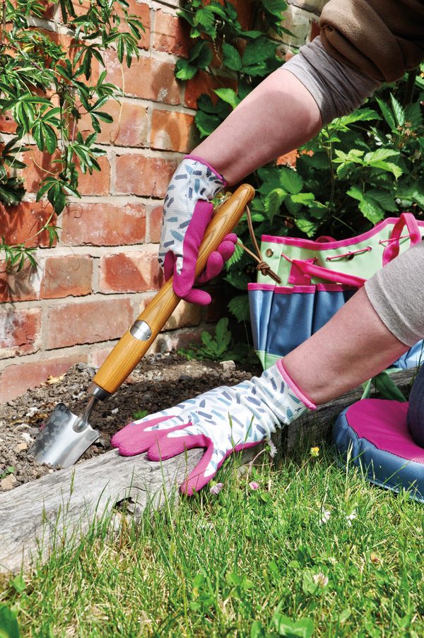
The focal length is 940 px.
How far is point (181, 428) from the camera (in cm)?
110.8
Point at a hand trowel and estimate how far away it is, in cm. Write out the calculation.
Pixel: (128, 349)
Edge pixels: (46, 461), (249, 186)
Span in the image = sqrt((249 - 46)^2 + (461 - 186)^2) = 342 px
Actual span ≈ 42.3 cm
Distance from the camera = focal length * actual span / span in the image = 940 * 42.3 / 342 = 116.3 cm
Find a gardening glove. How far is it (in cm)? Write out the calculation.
Pixel: (217, 423)
Edge pixels: (124, 454), (302, 393)
Span in the image = sqrt((302 - 124)^2 + (454 - 393)^2) = 188 px
Actual span ≈ 22.5 cm
Distance from the camera = focal length * actual span / span in the image = 940 * 22.5 / 188 = 112.5 cm
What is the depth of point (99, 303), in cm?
141.3
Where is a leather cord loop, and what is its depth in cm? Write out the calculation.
Pixel: (258, 254)
Edge pixels: (246, 206), (277, 282)
Span in the image = sqrt((277 - 246)^2 + (282 - 206)^2) = 82 px
Actual span ≈ 11.6 cm
Distance from the camera = focal length * actual span / span in the image = 940 * 11.6 / 82 = 133.0 cm
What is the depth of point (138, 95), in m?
1.40
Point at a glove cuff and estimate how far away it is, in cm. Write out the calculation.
Pixel: (295, 386)
Edge pixels: (277, 361), (312, 409)
Span in the image = sqrt((312 - 277)^2 + (409 - 361)^2) = 59 px
Actual span ≈ 7.1 cm
Distance from the camera = focal length * actual span / span in the image = 940 * 7.1 / 59 = 113.1 cm
